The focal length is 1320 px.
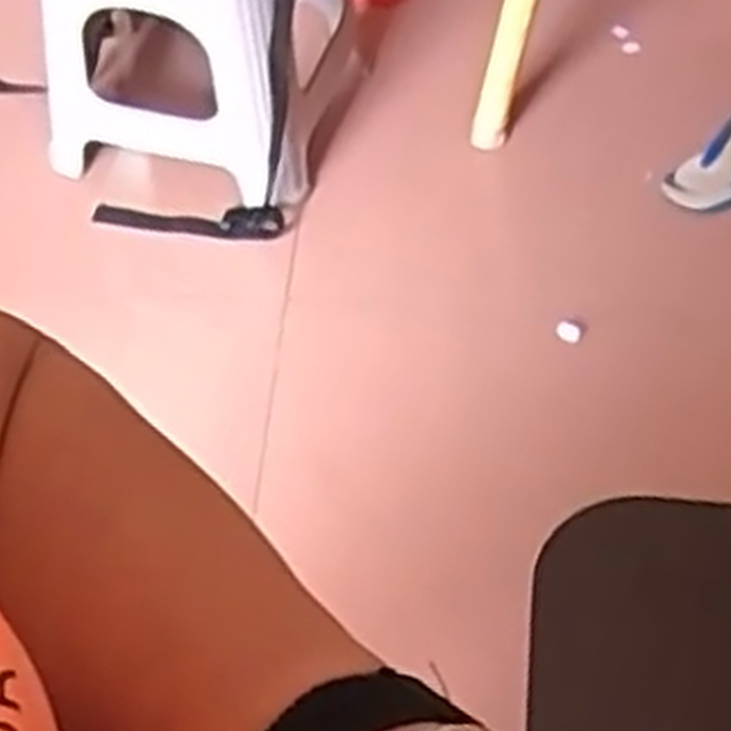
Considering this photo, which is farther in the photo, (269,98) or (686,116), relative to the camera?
(686,116)

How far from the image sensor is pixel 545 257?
1.498m

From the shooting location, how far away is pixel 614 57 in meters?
1.677

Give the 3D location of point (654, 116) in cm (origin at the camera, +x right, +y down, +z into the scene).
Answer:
(34.2, -29.3, 159.7)

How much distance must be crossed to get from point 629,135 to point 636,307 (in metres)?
0.239

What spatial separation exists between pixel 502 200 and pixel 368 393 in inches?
11.88

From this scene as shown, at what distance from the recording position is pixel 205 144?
147.4cm

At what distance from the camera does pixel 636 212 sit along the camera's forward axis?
1.528 m

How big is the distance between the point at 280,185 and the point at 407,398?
30.3cm

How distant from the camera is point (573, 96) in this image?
5.242ft

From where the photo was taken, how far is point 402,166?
5.243 feet

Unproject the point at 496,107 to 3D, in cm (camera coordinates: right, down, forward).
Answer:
(15.1, -29.7, 155.7)

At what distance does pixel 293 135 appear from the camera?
1.468 m

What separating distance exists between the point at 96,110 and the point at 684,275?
682 mm

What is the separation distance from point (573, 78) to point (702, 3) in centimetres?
37.9

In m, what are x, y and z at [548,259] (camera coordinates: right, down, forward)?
(0.204, -0.117, 1.496)

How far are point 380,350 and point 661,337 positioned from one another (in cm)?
29.8

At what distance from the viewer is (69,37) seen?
1446 millimetres

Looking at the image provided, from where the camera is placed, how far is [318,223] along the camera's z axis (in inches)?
60.31

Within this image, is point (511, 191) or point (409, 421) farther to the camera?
point (511, 191)

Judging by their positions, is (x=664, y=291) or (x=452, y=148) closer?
(x=664, y=291)
